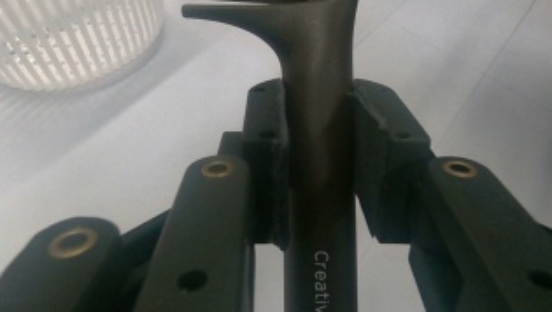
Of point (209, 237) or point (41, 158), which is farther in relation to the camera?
point (41, 158)

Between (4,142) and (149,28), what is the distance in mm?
110

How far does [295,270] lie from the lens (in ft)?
0.311

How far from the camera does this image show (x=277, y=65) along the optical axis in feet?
0.899

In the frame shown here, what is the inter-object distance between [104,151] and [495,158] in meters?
0.245

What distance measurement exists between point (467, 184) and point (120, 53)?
0.749 ft

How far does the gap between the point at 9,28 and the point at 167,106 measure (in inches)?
3.48

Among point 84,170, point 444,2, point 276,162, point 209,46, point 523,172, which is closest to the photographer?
point 276,162

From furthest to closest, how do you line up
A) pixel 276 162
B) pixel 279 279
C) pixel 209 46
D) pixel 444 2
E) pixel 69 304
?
1. pixel 444 2
2. pixel 209 46
3. pixel 279 279
4. pixel 276 162
5. pixel 69 304

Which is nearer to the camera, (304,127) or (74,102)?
(304,127)

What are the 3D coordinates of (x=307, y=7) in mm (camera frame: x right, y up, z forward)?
(8, 35, 90)

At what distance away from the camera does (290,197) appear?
9.7 cm

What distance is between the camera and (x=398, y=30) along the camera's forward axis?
0.308m

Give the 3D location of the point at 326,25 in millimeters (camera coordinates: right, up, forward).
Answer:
(12, 32, 91)

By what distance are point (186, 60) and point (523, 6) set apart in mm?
315

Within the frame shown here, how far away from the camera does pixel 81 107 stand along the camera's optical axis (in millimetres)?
240

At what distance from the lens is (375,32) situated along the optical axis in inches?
11.95

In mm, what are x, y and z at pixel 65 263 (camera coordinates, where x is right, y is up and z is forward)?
(-31, -16, 58)

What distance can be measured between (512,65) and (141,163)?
0.290 meters

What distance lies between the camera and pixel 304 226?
0.095 metres

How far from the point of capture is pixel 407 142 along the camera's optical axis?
0.257ft

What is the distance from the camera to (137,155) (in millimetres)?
225
